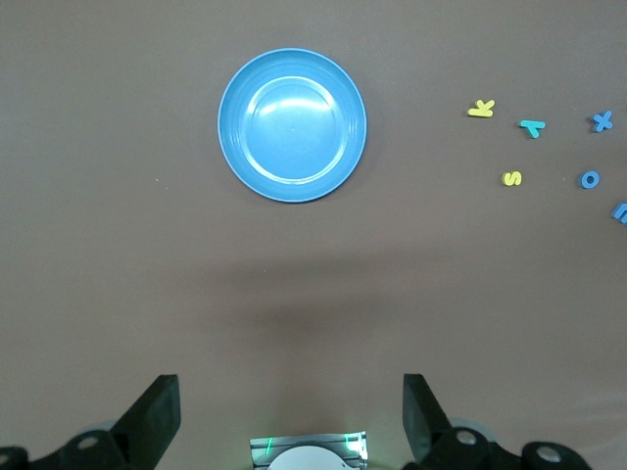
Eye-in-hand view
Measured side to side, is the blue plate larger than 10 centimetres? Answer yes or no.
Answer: yes
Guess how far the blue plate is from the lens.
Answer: 51.3 centimetres
